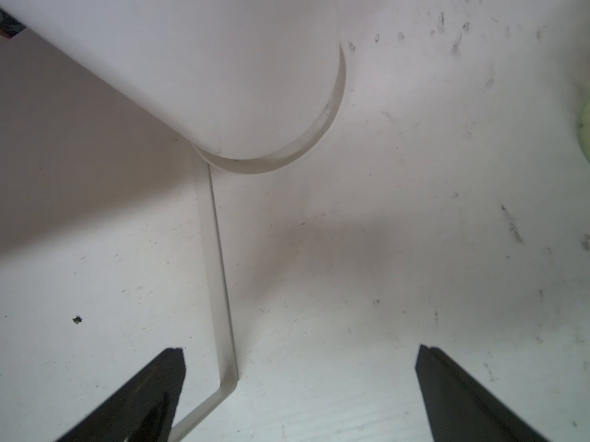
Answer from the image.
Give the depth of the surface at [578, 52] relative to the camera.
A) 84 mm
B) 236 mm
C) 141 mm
C

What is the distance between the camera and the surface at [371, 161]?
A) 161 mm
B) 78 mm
A

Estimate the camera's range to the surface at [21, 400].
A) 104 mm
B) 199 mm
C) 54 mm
B

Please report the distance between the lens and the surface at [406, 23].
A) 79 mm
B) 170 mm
B

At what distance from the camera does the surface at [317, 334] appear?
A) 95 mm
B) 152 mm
B

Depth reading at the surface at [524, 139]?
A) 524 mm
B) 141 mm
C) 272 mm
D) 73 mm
B

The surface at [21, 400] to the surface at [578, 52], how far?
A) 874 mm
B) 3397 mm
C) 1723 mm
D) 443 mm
D

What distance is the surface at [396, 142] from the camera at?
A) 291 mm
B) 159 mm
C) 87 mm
B

